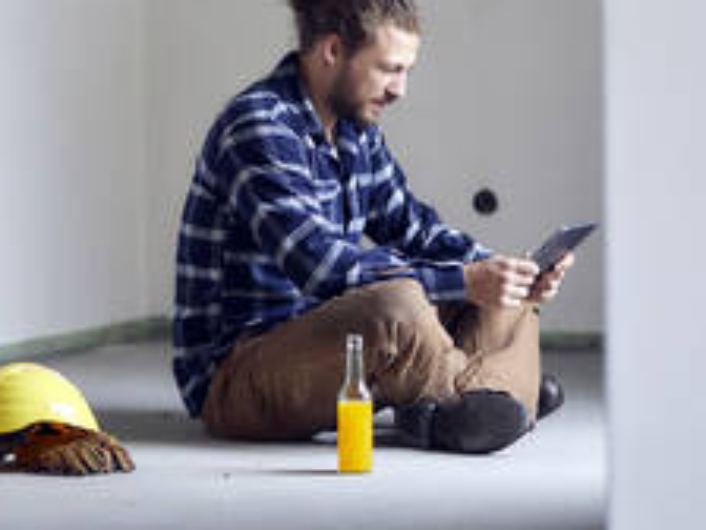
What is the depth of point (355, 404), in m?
4.199
